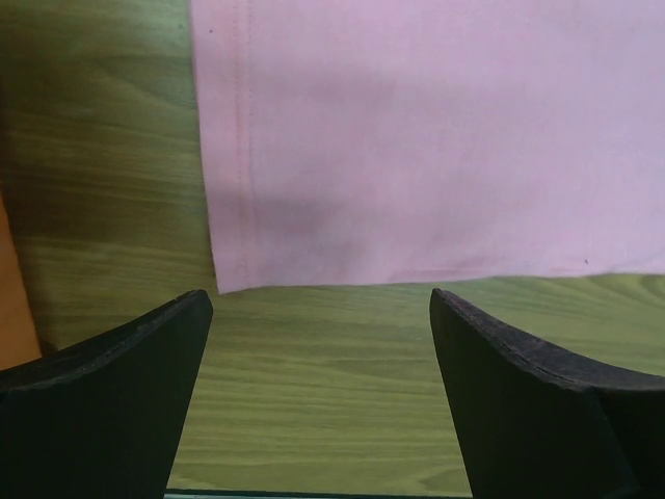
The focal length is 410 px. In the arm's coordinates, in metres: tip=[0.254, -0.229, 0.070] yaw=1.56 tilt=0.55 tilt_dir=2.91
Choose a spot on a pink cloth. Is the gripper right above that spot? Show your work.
Pink cloth: pixel (391, 140)
Spot straight below the gripper: (308, 247)
Offset right in the picture ≈ 0.039 m
Offset up in the picture ≈ 0.050 m
Picture right, in the arm's axes = (cos(yaw), sin(yaw)) = (cos(1.56), sin(1.56)) = (0.011, 1.000)
Picture up, in the arm's axes = (-sin(yaw), cos(yaw)) = (-1.000, 0.011)
Move = offset right × picture right + offset up × picture up = 0.039 × (0.011, 1.000) + 0.050 × (-1.000, 0.011) = (-0.050, 0.040) m
Goal = tip + move = (0.254, -0.229) + (-0.050, 0.040) = (0.204, -0.189) m
Length of the move = √((-0.050)² + 0.040²) = 0.064 m
Lined up (within 0.02 m)? 0.064 ≥ 0.02, so no
